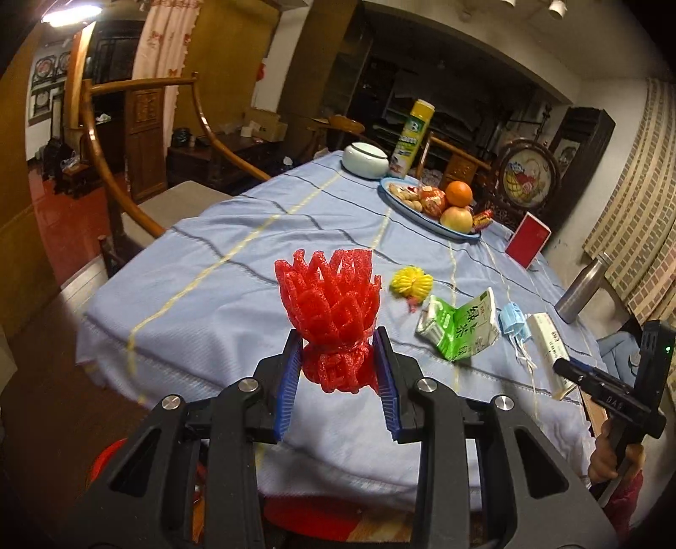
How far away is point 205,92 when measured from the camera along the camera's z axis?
1455 millimetres

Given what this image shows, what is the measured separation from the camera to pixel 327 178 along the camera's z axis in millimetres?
616

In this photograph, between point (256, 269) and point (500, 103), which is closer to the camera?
point (256, 269)

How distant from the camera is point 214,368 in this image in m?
0.166

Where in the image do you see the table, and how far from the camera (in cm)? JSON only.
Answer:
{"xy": [237, 296], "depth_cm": 24.4}

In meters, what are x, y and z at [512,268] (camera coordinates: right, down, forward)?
(0.471, -0.005, 0.595)

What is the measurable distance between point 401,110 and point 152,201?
4.859 metres

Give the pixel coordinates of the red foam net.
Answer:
(328, 304)

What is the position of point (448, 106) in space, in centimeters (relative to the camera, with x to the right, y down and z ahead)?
(205.1, -309.4, 386.2)

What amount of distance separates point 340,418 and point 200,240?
0.253 m

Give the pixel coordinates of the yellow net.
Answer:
(412,284)

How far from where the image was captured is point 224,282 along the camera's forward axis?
0.256 meters

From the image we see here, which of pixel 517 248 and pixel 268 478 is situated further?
pixel 517 248

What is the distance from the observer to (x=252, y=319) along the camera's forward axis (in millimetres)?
222

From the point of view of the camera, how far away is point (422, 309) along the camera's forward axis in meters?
0.336

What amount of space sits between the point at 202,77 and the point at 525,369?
2286 millimetres

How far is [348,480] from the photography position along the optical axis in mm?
147

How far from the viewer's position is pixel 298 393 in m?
0.185

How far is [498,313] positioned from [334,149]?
2.191 metres

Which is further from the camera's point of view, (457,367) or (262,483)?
(457,367)
